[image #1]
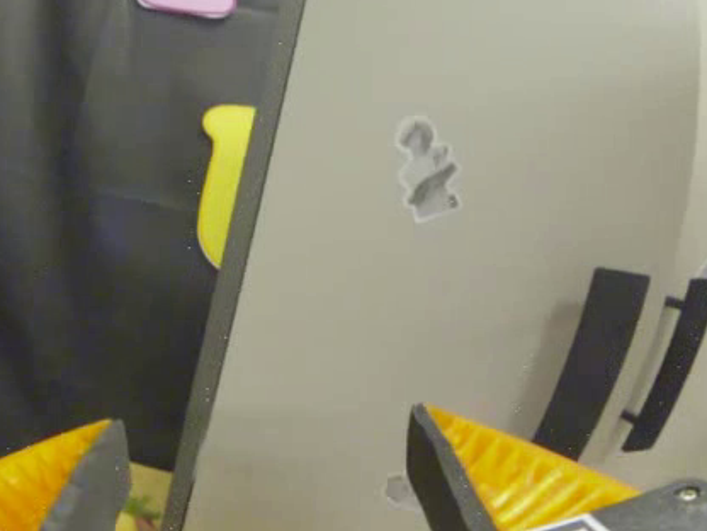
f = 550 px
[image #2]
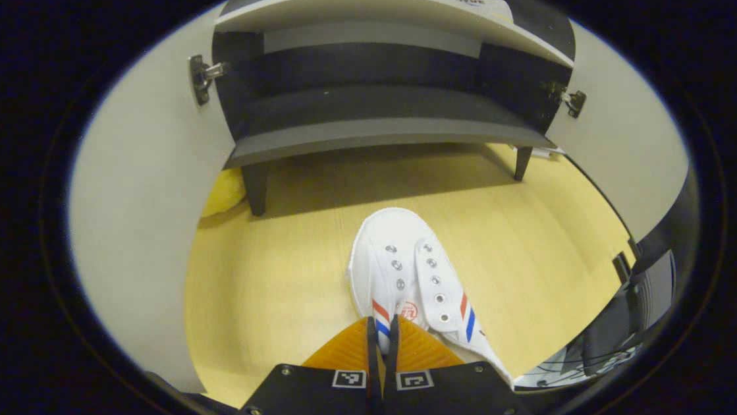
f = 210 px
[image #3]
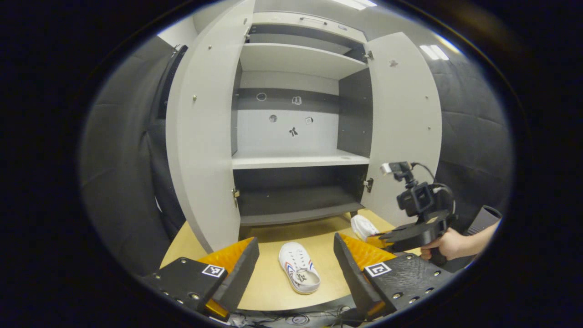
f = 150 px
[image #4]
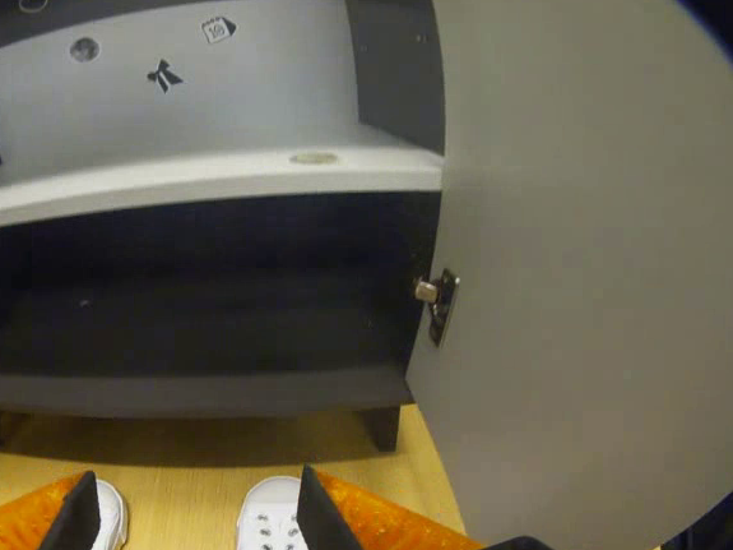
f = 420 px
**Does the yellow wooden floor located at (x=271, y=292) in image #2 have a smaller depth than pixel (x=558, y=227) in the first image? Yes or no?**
yes

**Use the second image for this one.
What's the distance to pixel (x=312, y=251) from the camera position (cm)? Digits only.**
21.8

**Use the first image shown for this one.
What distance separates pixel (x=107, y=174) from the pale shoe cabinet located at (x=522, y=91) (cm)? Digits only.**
76.2

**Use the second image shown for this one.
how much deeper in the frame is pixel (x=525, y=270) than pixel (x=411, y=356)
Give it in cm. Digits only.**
12.3

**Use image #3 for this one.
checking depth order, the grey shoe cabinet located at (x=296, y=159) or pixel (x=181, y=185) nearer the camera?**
pixel (x=181, y=185)

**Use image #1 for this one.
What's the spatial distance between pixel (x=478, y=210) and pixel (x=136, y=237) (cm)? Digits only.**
69.9

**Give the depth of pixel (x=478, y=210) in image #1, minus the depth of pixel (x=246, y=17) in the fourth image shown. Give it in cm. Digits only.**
-5.3

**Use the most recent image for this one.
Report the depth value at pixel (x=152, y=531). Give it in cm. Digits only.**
26.9

